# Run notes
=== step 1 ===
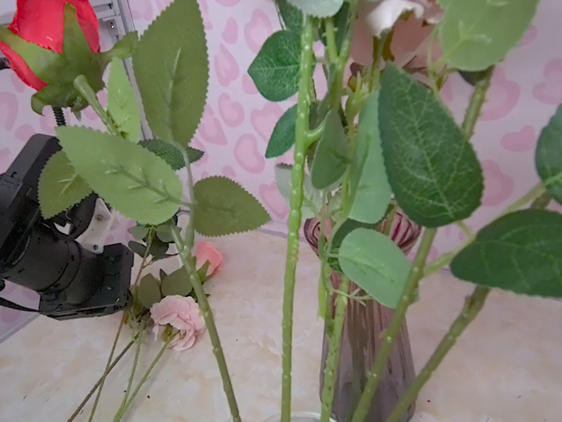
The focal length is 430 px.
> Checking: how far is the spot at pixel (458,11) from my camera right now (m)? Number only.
0.138
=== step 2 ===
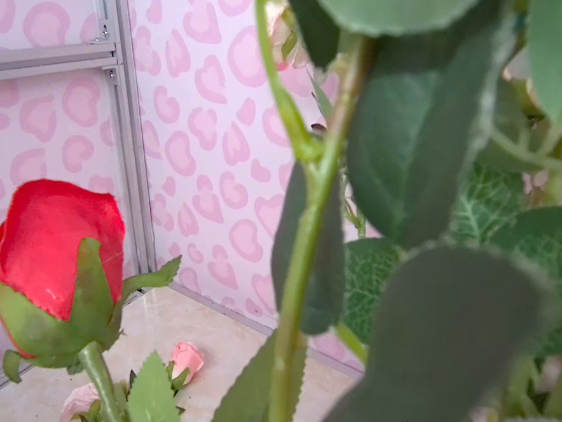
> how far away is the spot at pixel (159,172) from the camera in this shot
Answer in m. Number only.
0.764
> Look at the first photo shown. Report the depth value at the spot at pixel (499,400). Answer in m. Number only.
0.448
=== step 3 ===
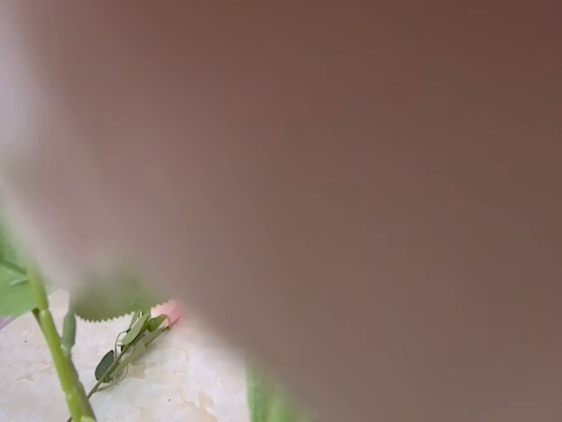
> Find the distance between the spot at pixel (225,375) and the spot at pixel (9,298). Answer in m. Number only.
0.430
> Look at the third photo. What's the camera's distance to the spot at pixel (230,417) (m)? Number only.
0.462
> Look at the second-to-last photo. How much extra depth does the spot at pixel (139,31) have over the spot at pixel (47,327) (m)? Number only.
0.551
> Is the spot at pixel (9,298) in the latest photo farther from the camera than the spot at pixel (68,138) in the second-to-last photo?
no
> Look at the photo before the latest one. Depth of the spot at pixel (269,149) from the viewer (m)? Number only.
0.628
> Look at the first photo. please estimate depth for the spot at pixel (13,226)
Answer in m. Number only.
0.334
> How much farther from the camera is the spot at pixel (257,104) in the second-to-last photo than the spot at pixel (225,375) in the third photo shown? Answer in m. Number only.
0.097
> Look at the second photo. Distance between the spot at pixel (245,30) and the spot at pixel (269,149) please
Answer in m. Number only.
0.153
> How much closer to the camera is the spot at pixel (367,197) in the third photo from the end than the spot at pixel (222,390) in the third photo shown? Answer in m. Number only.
0.319
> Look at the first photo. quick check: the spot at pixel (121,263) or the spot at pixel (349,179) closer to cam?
spot at pixel (349,179)
